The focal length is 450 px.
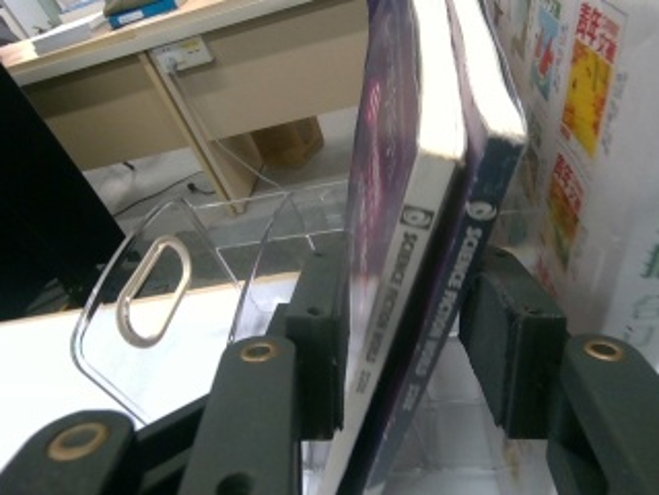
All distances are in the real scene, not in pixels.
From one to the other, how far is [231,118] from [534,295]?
1584 millimetres

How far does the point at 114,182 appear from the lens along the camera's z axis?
2403 millimetres

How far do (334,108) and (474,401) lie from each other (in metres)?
1.327

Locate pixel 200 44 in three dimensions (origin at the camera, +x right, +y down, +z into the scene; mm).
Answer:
(-384, -611, 1381)

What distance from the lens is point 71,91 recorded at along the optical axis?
1.528 meters

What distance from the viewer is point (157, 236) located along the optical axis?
304 mm

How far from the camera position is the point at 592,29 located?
0.293ft

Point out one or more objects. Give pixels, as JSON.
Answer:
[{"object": "magazines", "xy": [414, 186]}, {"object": "rack", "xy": [157, 300]}]

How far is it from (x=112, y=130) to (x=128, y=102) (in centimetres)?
14.4

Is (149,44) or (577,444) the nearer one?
(577,444)

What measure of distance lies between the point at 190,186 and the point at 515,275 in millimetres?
2137

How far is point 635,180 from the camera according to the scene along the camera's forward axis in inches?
2.97

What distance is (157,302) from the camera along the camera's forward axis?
0.484 meters

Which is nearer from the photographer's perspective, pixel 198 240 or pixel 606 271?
pixel 606 271

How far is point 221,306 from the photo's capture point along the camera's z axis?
1.467 ft

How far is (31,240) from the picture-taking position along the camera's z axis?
143.7cm

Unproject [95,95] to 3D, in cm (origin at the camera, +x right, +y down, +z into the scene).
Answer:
(-76.1, -49.7, 152.9)

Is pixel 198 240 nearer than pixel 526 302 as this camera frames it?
No
